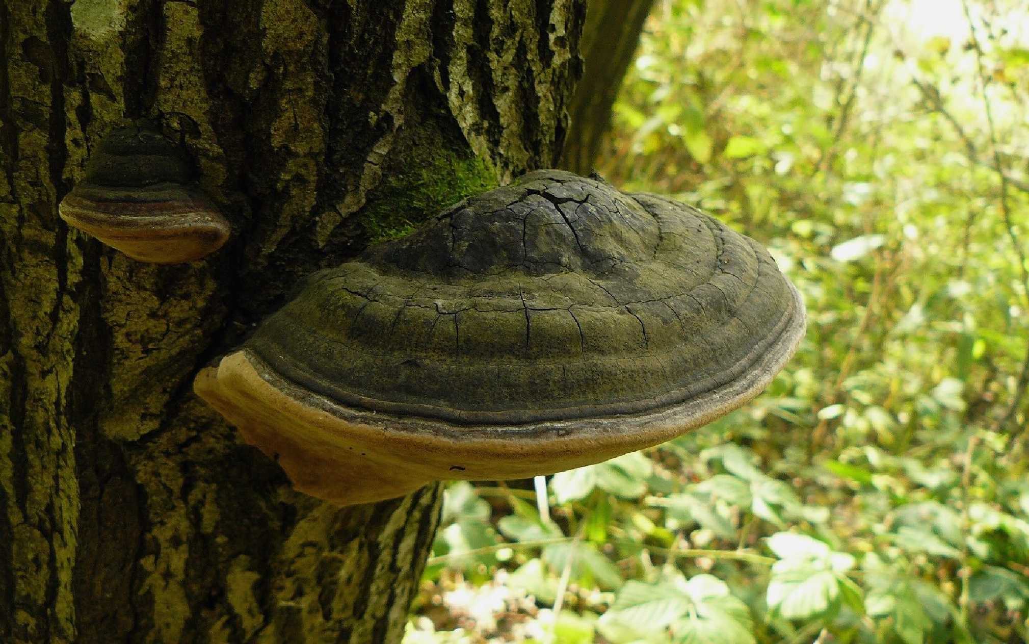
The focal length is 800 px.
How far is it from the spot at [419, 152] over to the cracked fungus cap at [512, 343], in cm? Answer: approx. 13.6 centimetres
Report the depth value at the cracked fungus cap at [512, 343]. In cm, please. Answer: approx. 30.7 centimetres
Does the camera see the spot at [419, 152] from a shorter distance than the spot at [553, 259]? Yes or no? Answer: no
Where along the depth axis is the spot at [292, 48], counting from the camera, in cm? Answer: approx. 35.1 centimetres
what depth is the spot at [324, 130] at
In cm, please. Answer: approx. 36.9 centimetres
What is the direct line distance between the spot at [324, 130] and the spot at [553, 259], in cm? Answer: approx. 12.5 centimetres
